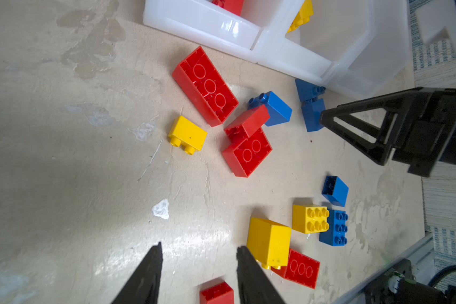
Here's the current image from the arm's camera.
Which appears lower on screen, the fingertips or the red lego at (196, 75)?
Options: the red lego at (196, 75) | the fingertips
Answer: the fingertips
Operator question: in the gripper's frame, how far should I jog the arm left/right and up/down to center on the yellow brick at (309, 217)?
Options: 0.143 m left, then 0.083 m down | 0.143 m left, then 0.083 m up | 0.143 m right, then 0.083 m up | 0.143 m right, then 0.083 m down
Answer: 0.143 m right, then 0.083 m down
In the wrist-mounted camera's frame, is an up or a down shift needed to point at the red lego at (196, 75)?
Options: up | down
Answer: up
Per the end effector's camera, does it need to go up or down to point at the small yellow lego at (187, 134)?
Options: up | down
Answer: up
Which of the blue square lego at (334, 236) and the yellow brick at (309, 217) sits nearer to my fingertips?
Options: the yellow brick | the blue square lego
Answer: the yellow brick
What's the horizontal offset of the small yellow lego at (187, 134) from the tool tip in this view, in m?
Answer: 0.011 m left
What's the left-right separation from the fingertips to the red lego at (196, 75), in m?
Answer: 0.003 m left
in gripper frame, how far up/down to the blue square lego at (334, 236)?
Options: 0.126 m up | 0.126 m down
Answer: 0.126 m down
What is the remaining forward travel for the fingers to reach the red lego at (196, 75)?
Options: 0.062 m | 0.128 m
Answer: 0.128 m
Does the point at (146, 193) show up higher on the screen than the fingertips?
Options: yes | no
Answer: yes
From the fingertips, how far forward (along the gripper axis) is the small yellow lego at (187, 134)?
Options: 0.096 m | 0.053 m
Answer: 0.096 m
